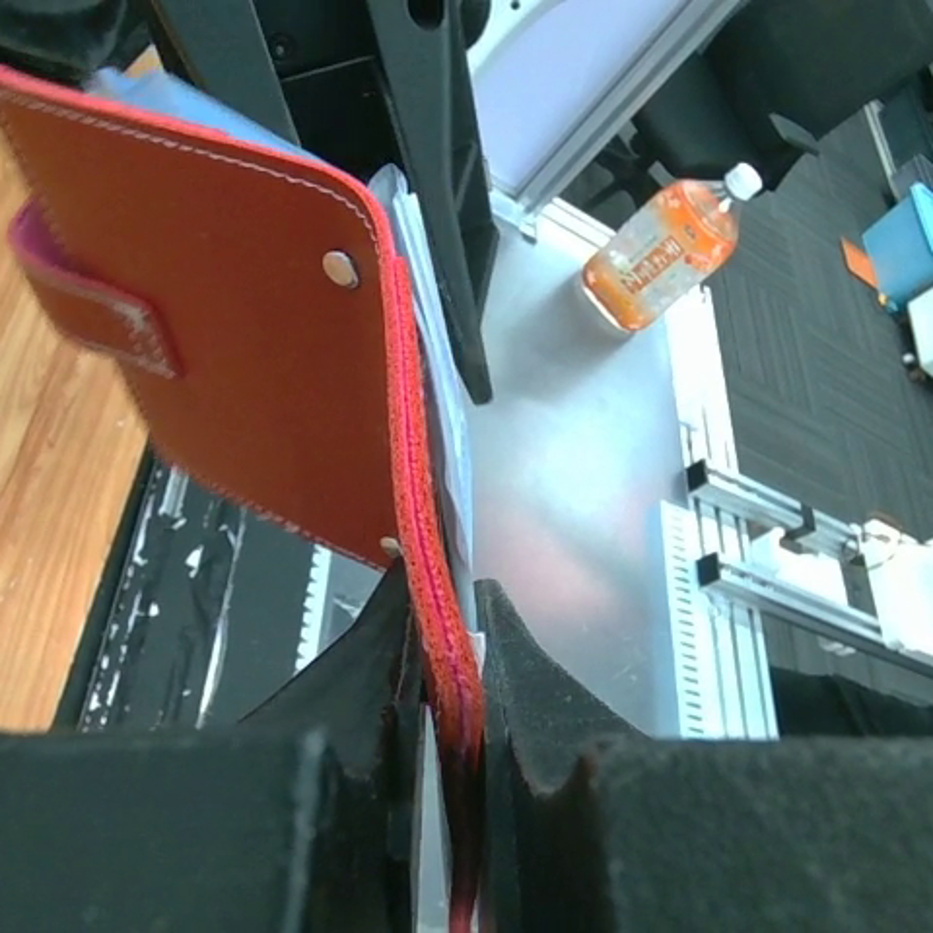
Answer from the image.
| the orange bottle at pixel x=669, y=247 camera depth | 82.8cm. |
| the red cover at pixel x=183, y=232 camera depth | 12.4cm. |
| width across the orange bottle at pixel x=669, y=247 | 9.5cm. |
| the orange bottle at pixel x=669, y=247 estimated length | 20.2cm. |
